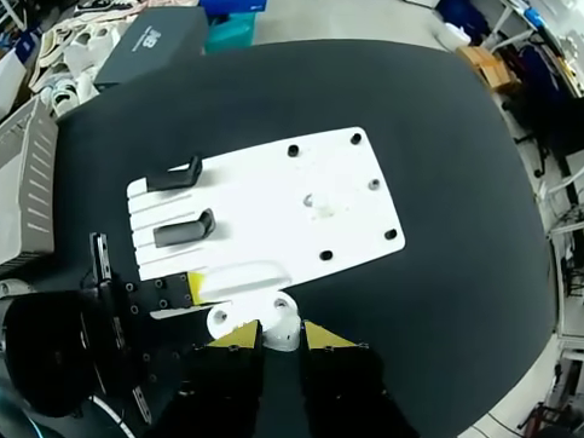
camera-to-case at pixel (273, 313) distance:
128 mm
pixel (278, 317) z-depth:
127 mm
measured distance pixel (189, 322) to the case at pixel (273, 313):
162 mm
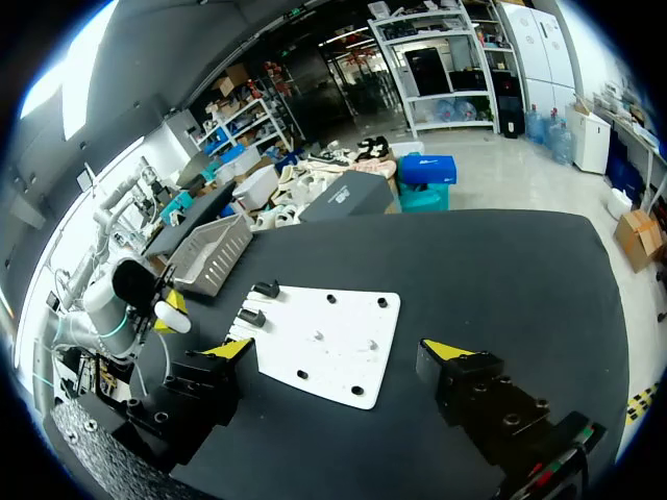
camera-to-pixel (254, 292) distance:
423 mm
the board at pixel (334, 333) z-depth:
291 mm
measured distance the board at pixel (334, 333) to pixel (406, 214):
255 mm
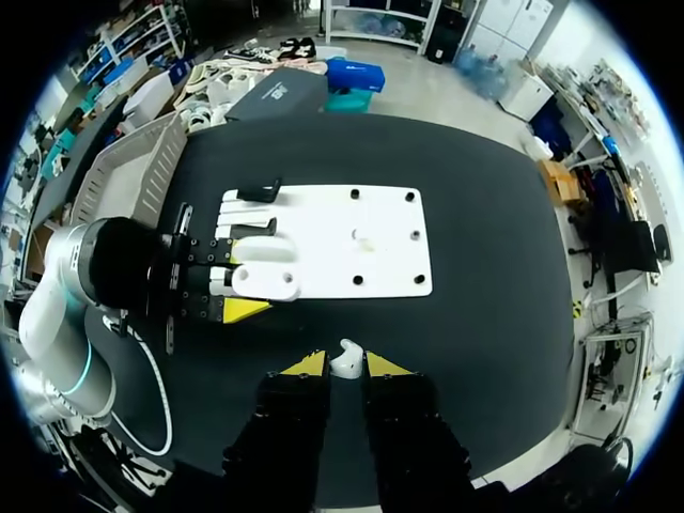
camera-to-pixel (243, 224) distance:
261 mm
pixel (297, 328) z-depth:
269 mm
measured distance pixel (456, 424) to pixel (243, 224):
413 mm
